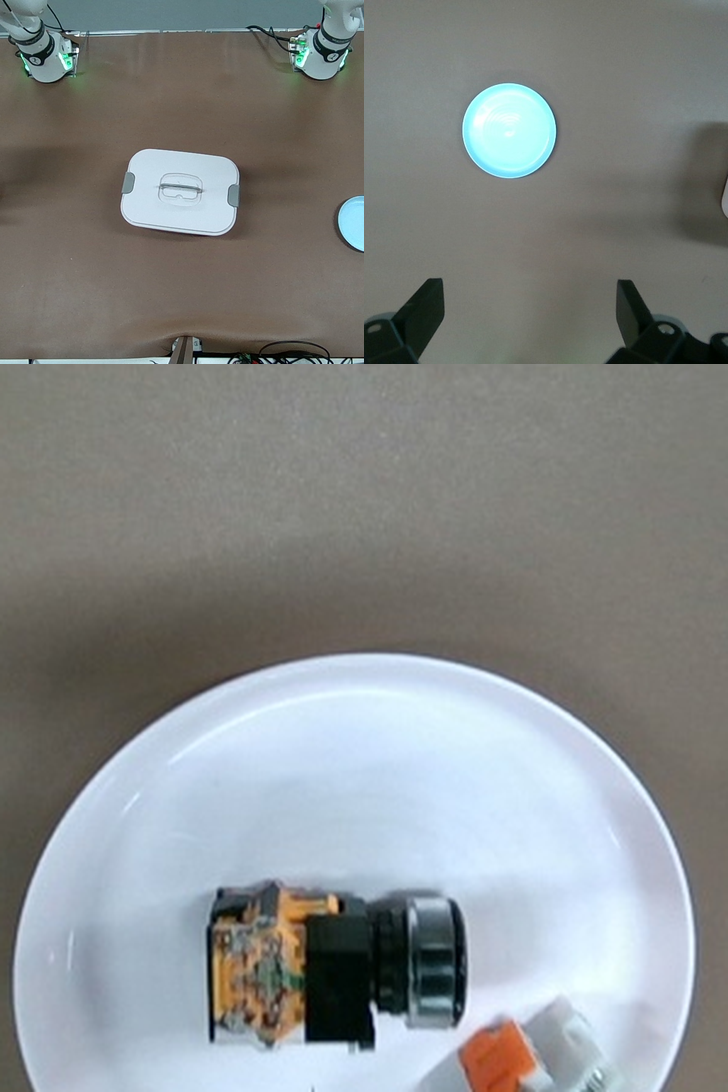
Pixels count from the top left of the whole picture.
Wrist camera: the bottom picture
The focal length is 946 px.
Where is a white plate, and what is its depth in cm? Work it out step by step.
Position in the image: (329, 760)
Endpoints: (16, 967), (694, 967)
Span in pixels = 694 − 16 = 678 px
Physical span ≈ 18.9 cm
Depth = focal length × physical span / span in pixels = 946 × 18.9 / 678 = 26.4 cm
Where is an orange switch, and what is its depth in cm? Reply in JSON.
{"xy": [329, 968], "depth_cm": 24.5}
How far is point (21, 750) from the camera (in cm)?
24.9
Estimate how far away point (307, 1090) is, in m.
0.280
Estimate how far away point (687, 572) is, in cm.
26.1
